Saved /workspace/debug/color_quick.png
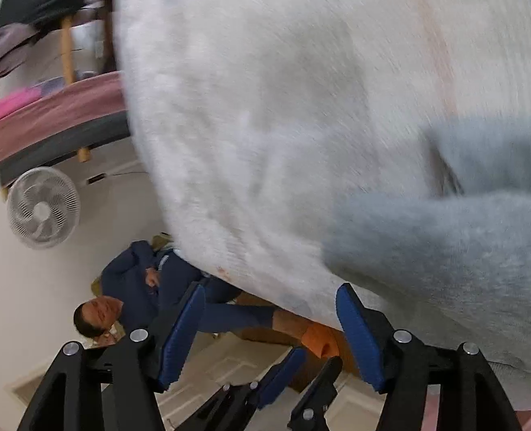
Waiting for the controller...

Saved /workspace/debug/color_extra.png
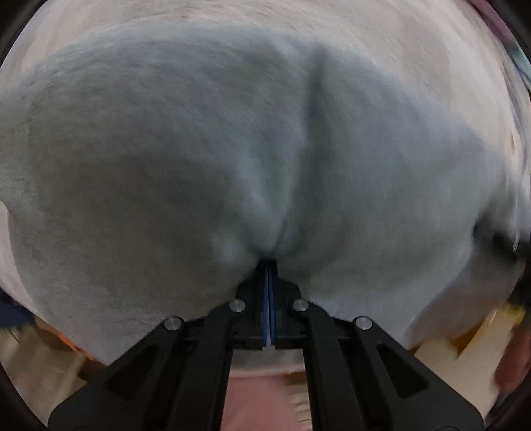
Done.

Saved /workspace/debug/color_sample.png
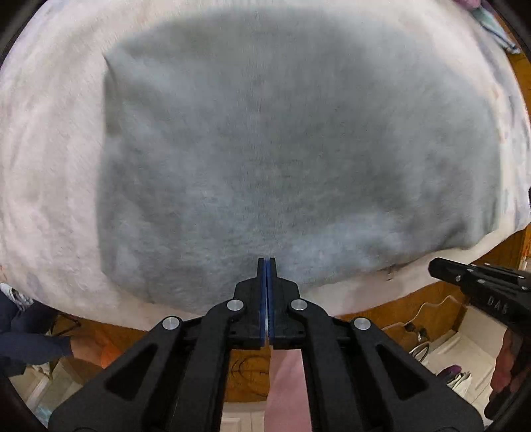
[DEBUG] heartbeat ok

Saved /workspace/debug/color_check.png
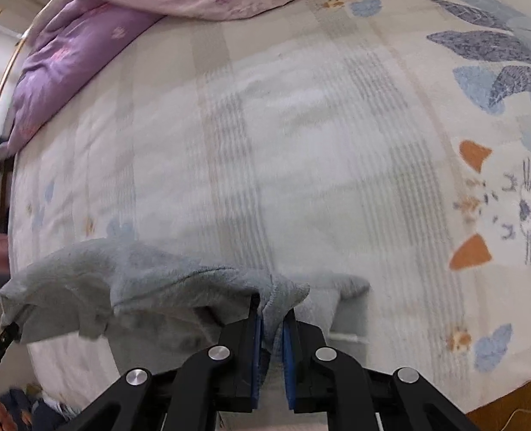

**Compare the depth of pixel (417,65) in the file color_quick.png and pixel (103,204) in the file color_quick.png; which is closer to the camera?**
Pixel (417,65) in the file color_quick.png

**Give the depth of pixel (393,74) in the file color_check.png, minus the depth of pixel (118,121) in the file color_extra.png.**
23.9 cm

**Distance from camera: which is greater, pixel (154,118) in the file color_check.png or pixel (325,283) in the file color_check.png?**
Pixel (154,118) in the file color_check.png

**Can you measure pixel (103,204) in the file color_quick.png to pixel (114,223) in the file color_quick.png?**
About 13.7 cm

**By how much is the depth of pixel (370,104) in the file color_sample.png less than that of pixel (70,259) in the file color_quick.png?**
101.0 cm

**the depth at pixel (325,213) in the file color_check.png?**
About 31.4 cm

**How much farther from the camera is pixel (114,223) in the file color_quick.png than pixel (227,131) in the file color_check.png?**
96.8 cm

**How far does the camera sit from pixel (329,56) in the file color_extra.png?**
About 7.8 cm

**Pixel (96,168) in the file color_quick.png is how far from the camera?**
About 120.8 cm

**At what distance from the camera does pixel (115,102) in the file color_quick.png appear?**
About 80.4 cm

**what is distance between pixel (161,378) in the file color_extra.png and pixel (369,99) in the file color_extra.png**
About 14.8 cm

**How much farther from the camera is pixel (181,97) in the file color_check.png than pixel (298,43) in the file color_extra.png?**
34.6 cm

